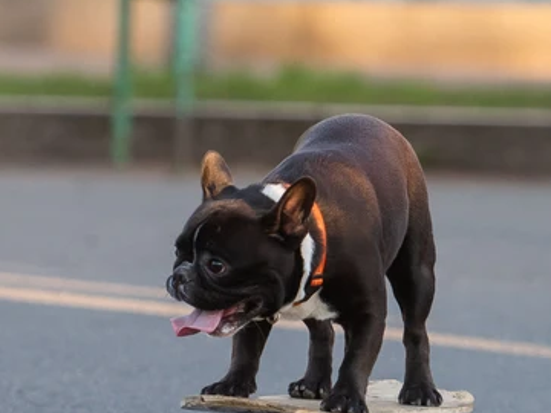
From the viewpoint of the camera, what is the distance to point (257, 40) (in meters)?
28.6

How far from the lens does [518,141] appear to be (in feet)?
46.3

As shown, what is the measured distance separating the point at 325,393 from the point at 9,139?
8.82 metres

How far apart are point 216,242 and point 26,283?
376 centimetres

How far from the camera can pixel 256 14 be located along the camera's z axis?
2862 cm

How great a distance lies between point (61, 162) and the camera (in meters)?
13.9

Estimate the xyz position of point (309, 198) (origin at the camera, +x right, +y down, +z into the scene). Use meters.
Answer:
(0.06, -0.02, 4.73)

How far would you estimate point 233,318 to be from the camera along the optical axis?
4846mm

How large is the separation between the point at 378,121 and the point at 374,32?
77.2 feet

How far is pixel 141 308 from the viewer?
26.1ft

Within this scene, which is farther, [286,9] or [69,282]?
[286,9]

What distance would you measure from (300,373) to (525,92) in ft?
33.9

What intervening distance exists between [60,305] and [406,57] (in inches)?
838

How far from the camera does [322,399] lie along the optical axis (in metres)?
5.12

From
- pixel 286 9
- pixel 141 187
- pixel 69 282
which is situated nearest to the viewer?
pixel 69 282

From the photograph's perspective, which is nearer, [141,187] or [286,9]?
[141,187]

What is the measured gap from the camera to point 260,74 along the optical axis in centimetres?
1895

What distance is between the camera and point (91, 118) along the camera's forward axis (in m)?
14.0

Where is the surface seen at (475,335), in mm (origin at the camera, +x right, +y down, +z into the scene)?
(593, 384, 7519)

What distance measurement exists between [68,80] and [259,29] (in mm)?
12694

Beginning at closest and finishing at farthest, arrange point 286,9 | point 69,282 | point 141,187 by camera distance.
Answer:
point 69,282 < point 141,187 < point 286,9

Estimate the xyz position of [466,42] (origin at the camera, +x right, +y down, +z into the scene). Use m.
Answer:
(2.20, -1.90, 29.36)
